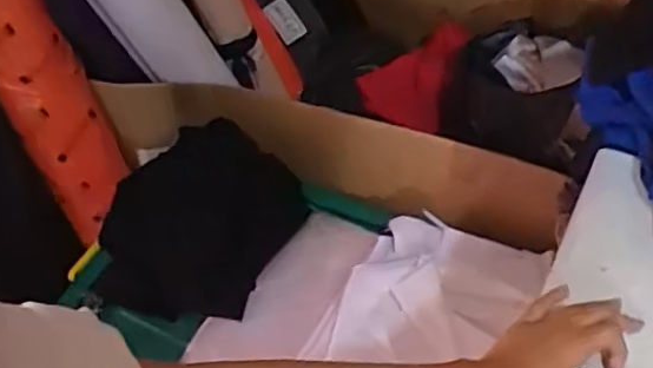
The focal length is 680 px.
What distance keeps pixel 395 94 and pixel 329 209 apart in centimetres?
27.1

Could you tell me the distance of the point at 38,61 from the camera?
1080 millimetres

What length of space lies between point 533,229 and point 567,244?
43.0 centimetres

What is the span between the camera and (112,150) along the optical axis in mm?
1211

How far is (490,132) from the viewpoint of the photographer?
106.3cm

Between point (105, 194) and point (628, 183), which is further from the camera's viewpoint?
point (105, 194)

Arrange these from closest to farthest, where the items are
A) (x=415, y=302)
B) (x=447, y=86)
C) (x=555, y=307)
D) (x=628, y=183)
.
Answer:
1. (x=555, y=307)
2. (x=628, y=183)
3. (x=415, y=302)
4. (x=447, y=86)

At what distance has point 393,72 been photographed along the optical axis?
1.272 meters

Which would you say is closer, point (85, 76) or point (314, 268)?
point (314, 268)

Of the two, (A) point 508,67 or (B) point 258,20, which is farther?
(B) point 258,20

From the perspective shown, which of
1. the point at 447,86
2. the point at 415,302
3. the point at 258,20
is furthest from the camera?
the point at 258,20

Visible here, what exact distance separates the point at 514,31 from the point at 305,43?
1.574 ft

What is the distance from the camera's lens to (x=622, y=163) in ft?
2.025

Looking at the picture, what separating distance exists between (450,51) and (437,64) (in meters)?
0.034

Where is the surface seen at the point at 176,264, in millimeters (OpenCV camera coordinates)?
(-221, 119, 1003)

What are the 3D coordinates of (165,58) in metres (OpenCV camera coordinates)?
(-0.261, -0.204, 1.115)

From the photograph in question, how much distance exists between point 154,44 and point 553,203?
2.178 feet

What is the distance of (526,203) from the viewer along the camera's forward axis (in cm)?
98.2

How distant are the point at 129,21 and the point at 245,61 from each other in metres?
0.261

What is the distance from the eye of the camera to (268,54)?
4.372ft

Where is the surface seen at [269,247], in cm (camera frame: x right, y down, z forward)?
(-8.5, 9.3, 100.7)

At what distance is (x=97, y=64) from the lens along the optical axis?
1134mm

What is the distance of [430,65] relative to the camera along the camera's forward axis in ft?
3.965
